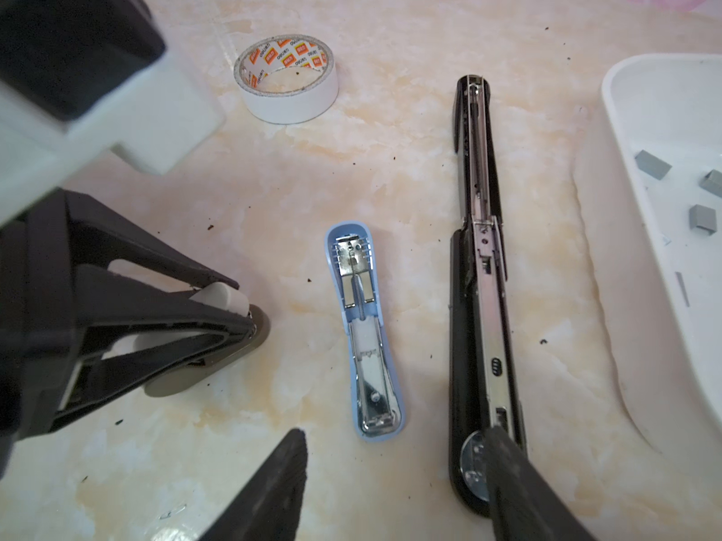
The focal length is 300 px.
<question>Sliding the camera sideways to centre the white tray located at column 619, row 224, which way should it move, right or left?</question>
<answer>right</answer>
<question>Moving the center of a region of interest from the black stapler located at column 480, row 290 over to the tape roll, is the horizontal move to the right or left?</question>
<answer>left</answer>
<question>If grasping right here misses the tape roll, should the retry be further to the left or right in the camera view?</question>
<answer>left</answer>
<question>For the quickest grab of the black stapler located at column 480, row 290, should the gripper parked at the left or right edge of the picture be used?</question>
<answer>right</answer>
